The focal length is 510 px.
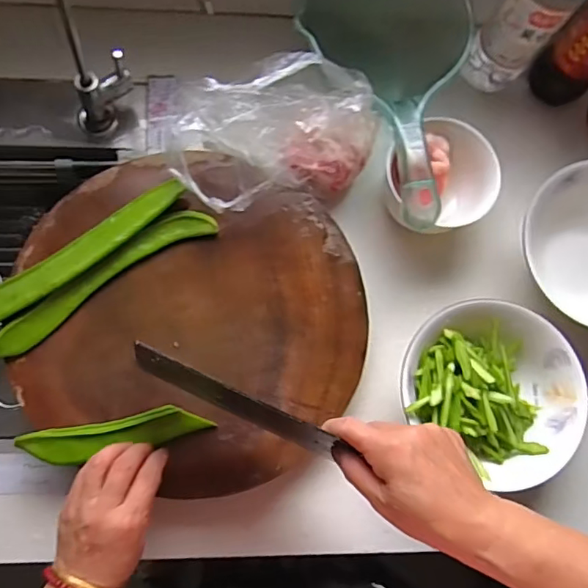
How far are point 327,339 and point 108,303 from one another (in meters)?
0.212

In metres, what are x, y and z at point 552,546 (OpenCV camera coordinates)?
(0.154, 0.154, 0.313)

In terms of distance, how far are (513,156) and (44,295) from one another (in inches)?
19.08

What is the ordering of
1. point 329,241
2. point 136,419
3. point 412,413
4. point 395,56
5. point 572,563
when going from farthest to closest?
point 395,56 > point 329,241 > point 412,413 > point 136,419 > point 572,563

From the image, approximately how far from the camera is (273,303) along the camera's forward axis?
1.638ft

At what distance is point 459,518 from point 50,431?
33.2 centimetres

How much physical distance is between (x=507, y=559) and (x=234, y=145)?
0.386 m

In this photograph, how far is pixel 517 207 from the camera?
1.817 ft

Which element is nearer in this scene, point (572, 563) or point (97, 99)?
point (572, 563)

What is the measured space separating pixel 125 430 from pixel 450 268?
376 mm

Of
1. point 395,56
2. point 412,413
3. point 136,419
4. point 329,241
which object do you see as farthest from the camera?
point 395,56

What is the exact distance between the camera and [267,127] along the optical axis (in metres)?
0.490

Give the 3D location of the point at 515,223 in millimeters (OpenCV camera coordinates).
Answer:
(209, -62, 552)

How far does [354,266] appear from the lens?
532 mm

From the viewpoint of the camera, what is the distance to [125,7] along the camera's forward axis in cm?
58.2

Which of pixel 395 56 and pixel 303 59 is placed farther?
pixel 395 56

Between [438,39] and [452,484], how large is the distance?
0.470 metres

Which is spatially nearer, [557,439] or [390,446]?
[390,446]

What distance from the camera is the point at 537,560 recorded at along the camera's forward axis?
0.308 metres

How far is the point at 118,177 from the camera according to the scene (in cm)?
51.2

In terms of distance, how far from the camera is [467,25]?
1.911 ft

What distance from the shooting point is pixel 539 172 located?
0.577m

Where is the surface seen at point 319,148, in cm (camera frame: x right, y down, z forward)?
(2.0, -14.0, 55.4)
